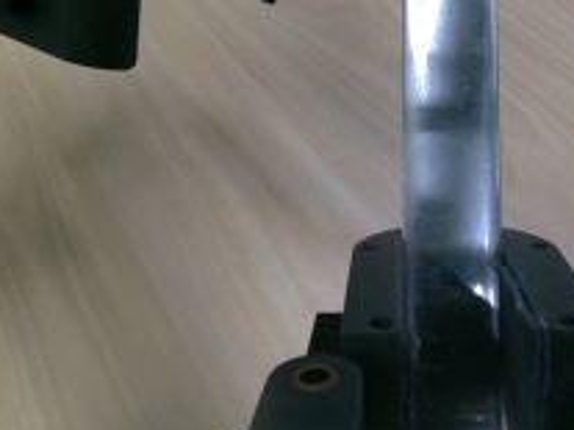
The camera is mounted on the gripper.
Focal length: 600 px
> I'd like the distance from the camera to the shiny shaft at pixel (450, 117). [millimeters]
approx. 87 millimeters
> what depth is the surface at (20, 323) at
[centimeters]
approx. 24.5 centimeters
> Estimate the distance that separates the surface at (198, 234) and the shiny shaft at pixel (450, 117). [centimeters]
approx. 16.9 centimeters
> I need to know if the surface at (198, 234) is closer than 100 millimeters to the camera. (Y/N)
N
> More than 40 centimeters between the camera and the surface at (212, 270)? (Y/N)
N
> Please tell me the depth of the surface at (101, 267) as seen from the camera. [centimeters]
approx. 24.9 centimeters
